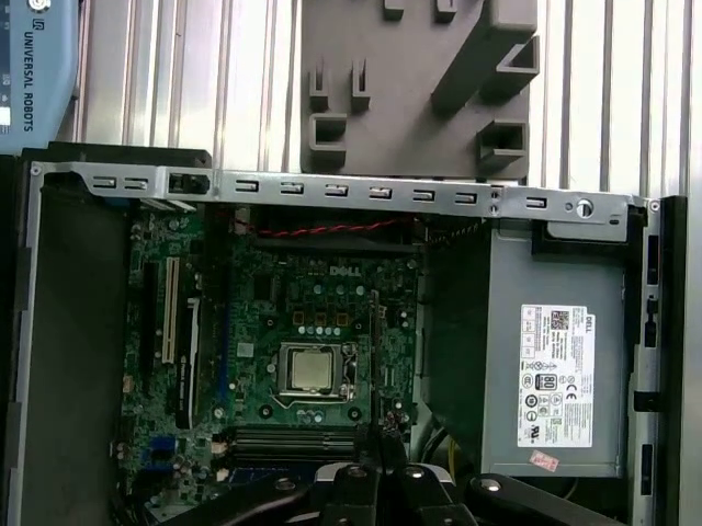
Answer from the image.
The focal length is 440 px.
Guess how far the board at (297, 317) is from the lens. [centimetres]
~36.5 centimetres.
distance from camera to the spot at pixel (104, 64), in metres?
~0.374 metres.
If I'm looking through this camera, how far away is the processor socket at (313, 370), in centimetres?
~36.3 centimetres.
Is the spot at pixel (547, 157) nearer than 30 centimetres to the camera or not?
No.
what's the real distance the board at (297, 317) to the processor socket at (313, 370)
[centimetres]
~4.7 centimetres.
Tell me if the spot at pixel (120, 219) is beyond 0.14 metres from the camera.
Yes.
